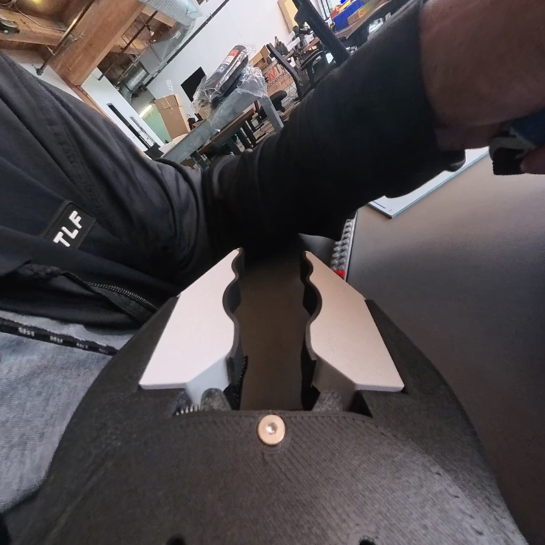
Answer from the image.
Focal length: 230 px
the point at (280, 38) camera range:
4.855 metres
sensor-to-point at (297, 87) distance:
2.508 metres
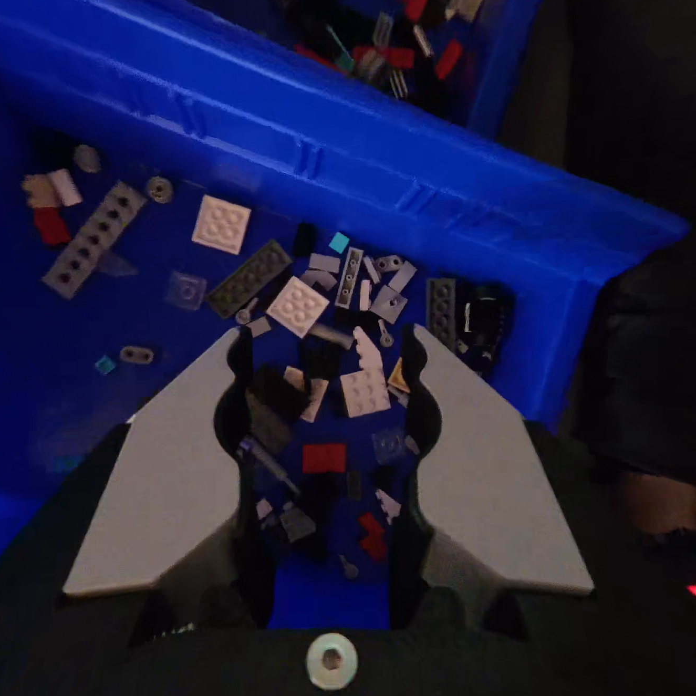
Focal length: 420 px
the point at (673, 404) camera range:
0.193 metres
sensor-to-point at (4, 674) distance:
0.048 metres
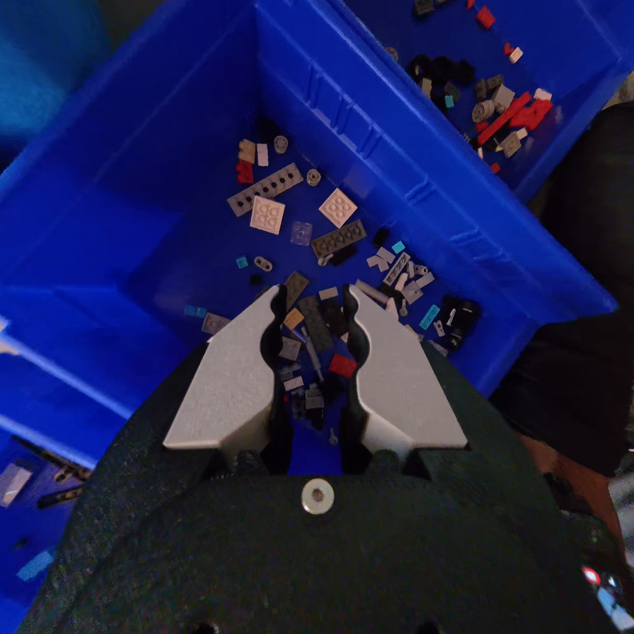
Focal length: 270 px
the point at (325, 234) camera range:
0.232 metres
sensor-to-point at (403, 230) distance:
0.223 metres
